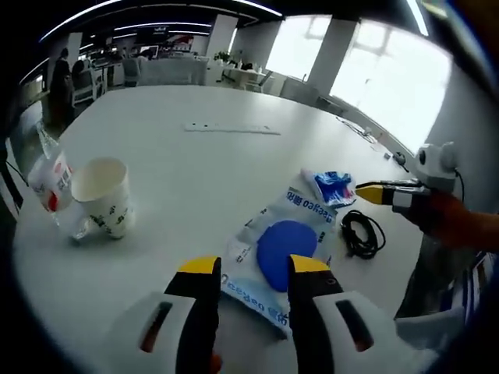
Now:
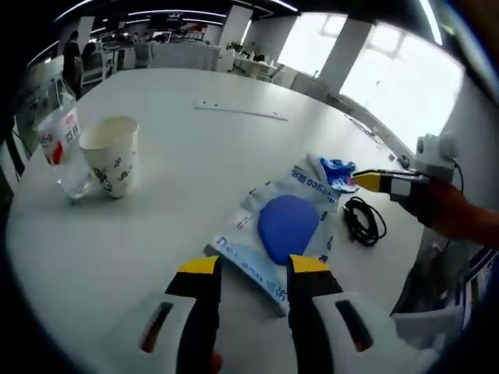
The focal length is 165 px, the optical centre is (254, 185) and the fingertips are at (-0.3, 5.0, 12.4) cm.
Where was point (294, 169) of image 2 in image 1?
[289, 191]
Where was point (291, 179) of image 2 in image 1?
[287, 202]
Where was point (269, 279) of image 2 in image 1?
[270, 306]
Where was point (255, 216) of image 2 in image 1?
[253, 247]
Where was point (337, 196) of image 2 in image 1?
[335, 214]
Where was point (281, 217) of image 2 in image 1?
[278, 244]
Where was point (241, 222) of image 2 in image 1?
[240, 256]
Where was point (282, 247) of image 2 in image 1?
[281, 274]
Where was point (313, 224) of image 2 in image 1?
[311, 247]
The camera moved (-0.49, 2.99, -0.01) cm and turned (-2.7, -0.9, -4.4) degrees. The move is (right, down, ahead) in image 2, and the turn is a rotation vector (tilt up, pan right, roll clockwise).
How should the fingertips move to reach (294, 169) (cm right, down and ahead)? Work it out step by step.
In image 1: (289, 191)
Lens distortion: small
With the camera's turn undone = (289, 191) rotated by (2.7, 0.9, 4.4) degrees = (291, 186)
Shift in y = 186 − 169 = 17 px
Pixels from centre = 186 − 185 = 1 px
Depth = (focal length × move down − pixels from centre × move ahead) ÷ shift = (165 × 2.99 − 1 × (-0.01)) ÷ 17 = (493.35 − (-0.01)) ÷ 17 = 493.36 ÷ 17 = 29.0 cm
Right of the camera ≈ 7.2 cm
Down from the camera ≈ -3.0 cm
From the fingertips = (right, down, depth) − fingertips = (7.2, -3.0, 29.0) − (-0.3, 5.0, 12.4) = (7.5, -8.0, 16.6) cm
Between the fingers? no
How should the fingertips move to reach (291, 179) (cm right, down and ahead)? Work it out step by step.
In image 1: (287, 202)
Lens distortion: small
With the camera's turn undone = (287, 202) rotated by (2.7, 0.9, 4.4) degrees = (288, 197)
Shift in y = 197 − 179 = 18 px
Pixels from centre = 197 − 185 = 12 px
Depth = (focal length × move down − pixels from centre × move ahead) ÷ shift = (165 × 2.99 − 12 × (-0.01)) ÷ 18 = (493.35 − (-0.12)) ÷ 18 = 493.47 ÷ 18 = 27.4 cm
Right of the camera ≈ 6.3 cm
Down from the camera ≈ -1.1 cm
From the fingertips = (right, down, depth) − fingertips = (6.3, -1.1, 27.4) − (-0.3, 5.0, 12.4) = (6.6, -6.1, 15.0) cm
Between the fingers? no
